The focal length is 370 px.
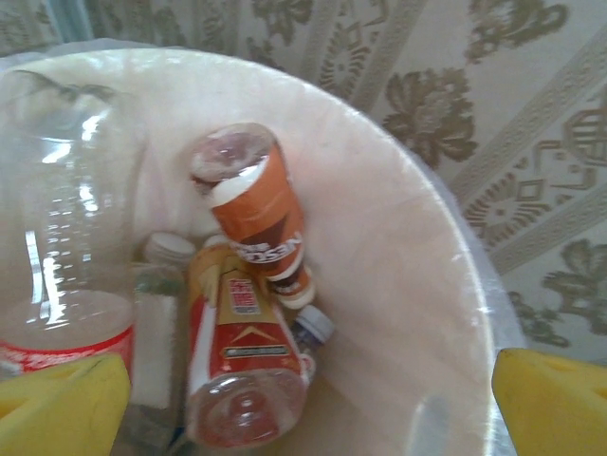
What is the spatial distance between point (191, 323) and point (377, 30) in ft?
0.706

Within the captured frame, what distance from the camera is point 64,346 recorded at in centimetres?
17.2

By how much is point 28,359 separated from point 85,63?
0.140 m

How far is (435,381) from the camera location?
178mm

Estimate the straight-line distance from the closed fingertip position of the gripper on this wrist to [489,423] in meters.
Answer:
0.091

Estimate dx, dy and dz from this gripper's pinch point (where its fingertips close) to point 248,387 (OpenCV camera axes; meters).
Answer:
(-0.033, 0.051, 0.107)

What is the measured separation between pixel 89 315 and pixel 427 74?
22.2 centimetres

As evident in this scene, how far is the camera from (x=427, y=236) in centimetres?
19.4

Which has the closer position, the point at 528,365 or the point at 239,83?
the point at 528,365

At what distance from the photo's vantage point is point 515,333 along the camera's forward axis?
15.8cm

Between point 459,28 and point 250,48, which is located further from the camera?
point 250,48

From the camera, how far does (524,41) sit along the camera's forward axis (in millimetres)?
168

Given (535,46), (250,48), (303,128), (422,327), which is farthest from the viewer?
(250,48)

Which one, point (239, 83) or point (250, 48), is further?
point (250, 48)

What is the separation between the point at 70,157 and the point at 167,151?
80 millimetres

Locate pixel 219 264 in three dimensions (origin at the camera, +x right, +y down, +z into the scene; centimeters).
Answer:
(-6.4, 2.7, 27.6)

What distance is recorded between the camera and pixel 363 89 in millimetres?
249

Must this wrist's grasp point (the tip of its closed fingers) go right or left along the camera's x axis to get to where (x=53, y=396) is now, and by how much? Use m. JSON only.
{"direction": "left", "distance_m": 0.049}

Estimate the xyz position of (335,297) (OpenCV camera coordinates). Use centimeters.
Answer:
(2.3, 5.5, 29.2)

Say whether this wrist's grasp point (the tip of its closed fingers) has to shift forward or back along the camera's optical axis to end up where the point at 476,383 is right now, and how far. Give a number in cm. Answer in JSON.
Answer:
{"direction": "forward", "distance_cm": 5.9}

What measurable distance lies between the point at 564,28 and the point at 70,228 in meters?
0.238

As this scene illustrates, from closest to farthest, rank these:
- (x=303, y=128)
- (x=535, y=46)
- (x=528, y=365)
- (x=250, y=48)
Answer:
1. (x=528, y=365)
2. (x=535, y=46)
3. (x=303, y=128)
4. (x=250, y=48)

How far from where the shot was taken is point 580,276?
20.8 centimetres

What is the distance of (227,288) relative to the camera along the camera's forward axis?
253 mm

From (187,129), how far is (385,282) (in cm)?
15.7

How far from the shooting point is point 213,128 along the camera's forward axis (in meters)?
0.234

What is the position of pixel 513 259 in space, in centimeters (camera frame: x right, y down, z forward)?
(13.2, 2.0, 23.5)
